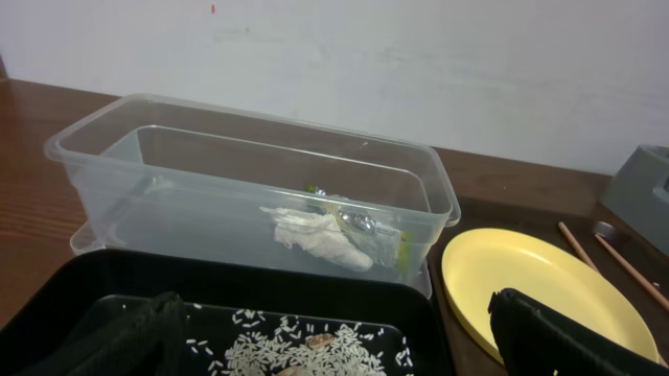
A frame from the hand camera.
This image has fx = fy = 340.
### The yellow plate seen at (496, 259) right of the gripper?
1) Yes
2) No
1)

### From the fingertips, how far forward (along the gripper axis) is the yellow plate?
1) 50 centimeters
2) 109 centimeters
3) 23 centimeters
3)

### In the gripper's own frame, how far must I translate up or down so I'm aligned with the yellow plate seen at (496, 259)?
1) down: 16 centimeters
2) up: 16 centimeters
1)

